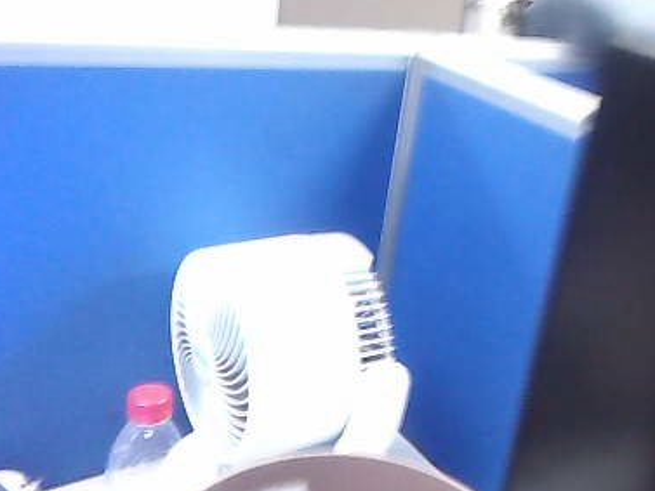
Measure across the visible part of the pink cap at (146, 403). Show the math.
Real size ≈ 3.4 cm
Opposite edges: (127, 403), (172, 403)
Size in pixels = 172 − 127 = 45 px
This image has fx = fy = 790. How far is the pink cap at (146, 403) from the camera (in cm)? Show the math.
Distance from the camera = focal length × real size ÷ size in pixels = 790 × 3.4 ÷ 45 = 59.7 cm
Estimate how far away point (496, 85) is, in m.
0.767
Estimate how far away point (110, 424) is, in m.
0.814
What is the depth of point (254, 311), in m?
0.666
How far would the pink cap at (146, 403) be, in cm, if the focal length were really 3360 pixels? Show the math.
Distance from the camera = focal length × real size ÷ size in pixels = 3360 × 3.4 ÷ 45 = 253.9 cm
